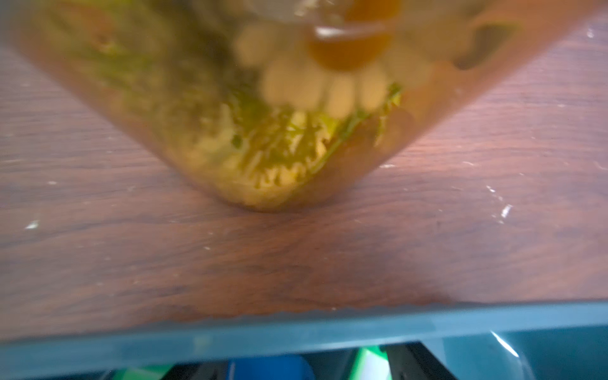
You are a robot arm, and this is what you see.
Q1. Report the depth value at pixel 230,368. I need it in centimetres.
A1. I'd estimate 9.3 centimetres.

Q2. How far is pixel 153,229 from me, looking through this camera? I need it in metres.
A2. Depth: 0.102 metres.

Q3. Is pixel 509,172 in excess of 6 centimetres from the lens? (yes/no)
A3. Yes

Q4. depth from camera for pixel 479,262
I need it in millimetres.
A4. It's about 128 millimetres away.

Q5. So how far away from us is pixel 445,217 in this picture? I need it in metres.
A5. Close to 0.129 metres.

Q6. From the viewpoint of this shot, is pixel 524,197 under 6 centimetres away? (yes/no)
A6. No

